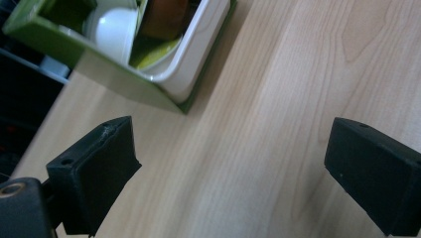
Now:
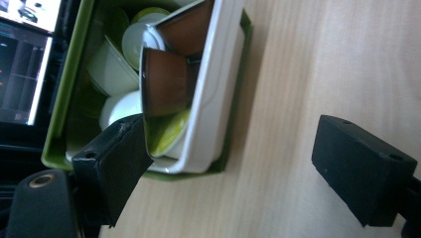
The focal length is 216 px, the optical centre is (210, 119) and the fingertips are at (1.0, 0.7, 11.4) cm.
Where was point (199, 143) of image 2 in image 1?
[184, 61]
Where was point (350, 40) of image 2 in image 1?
[312, 21]
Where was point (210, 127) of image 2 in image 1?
[196, 53]
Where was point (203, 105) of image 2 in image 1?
[197, 31]
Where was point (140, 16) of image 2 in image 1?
out of view
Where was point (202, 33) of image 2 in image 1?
out of view
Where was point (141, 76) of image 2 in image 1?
out of view
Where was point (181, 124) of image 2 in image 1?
[167, 49]
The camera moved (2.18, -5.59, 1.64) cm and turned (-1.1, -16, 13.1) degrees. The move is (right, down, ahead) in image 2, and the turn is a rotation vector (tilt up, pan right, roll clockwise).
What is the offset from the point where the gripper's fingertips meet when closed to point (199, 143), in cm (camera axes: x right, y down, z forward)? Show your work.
Match in image 1: (184, 61)
Lens distortion: small
Without the rotation = (184, 61) rotated by (1.1, 16, -13.1) degrees = (231, 57)
Disparity in y = 57 - 143 = -86 px
Pixels from centre = 57 - 119 = -62 px
Depth = (focal length * move down - pixels from centre * move ahead) / disparity = (216 * (-5.59) - (-62) * 1.64) / (-86) = (-1207.44 - (-101.68)) / (-86) = -1105.76 / (-86) = 12.9 cm
Right of the camera = (x - centre x) * depth / focal length = (199 - 210) * 12.9 / 216 = -0.7 cm
Down from the camera = (y - centre y) * depth / focal length = (143 - 119) * 12.9 / 216 = 1.4 cm
Offset = (right, down, depth) - fingertips = (-0.7, 1.4, 12.9) - (1.0, 0.7, 11.4) = (-1.7, 0.7, 1.5) cm
Between the fingers? maybe
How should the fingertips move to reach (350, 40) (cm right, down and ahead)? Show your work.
Match in image 1: (312, 21)
Lens distortion: small
Without the rotation = (312, 21) rotated by (1.1, 16, -13.1) degrees = (367, -35)
Disparity in y = -35 - 40 = -75 px
Pixels from centre = -35 - 119 = -154 px
Depth = (focal length * move down - pixels from centre * move ahead) / disparity = (216 * (-5.59) - (-154) * 1.64) / (-75) = (-1207.44 - (-252.56)) / (-75) = -954.88 / (-75) = 12.7 cm
Right of the camera = (x - centre x) * depth / focal length = (350 - 210) * 12.7 / 216 = 8.2 cm
Down from the camera = (y - centre y) * depth / focal length = (40 - 119) * 12.7 / 216 = -4.6 cm
Offset = (right, down, depth) - fingertips = (8.2, -4.6, 12.7) - (1.0, 0.7, 11.4) = (7.2, -5.3, 1.3) cm
Between the fingers? no
